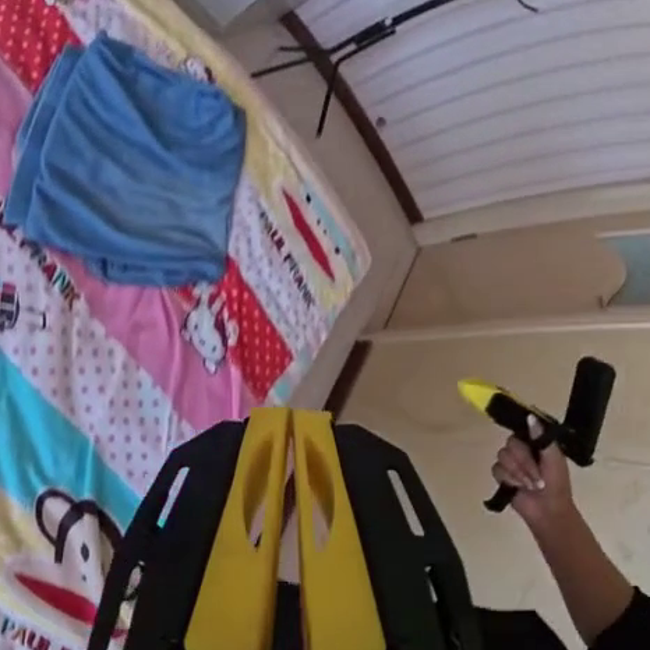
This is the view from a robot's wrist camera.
### Of the spot at column 129, row 142 and the spot at column 35, row 228, which sits deeper in the scene? Tell me briefly.
It's the spot at column 129, row 142.

### Of the spot at column 127, row 96 and the spot at column 38, row 509, which sits deeper in the scene? Tell me briefly.
It's the spot at column 127, row 96.

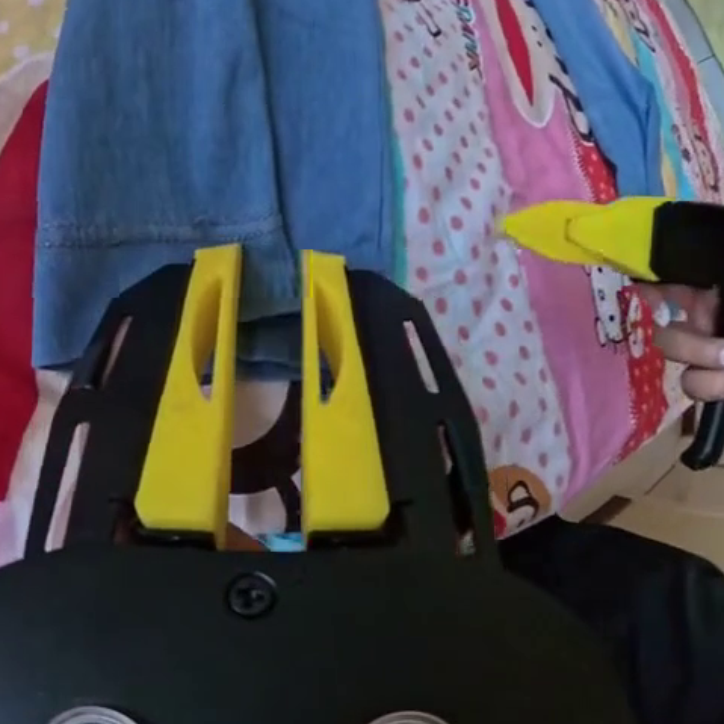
### Of the spot at column 582, row 65 and the spot at column 377, row 481, which sits deeper in the scene? Tell me briefly.
It's the spot at column 582, row 65.

### Of the spot at column 41, row 576 and the spot at column 32, row 85, which sits deeper in the scene? Tell me briefly.
It's the spot at column 32, row 85.

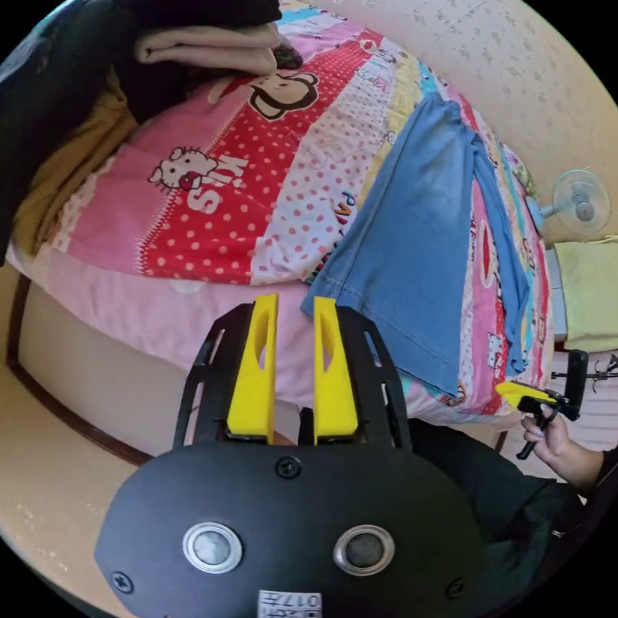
### Of the spot at column 213, row 237 and the spot at column 335, row 458, which sits deeper in the scene? Tell me briefly.
It's the spot at column 213, row 237.

### Of the spot at column 328, row 436 and the spot at column 177, row 162, which sits deeper in the scene? Tell me briefly.
It's the spot at column 177, row 162.

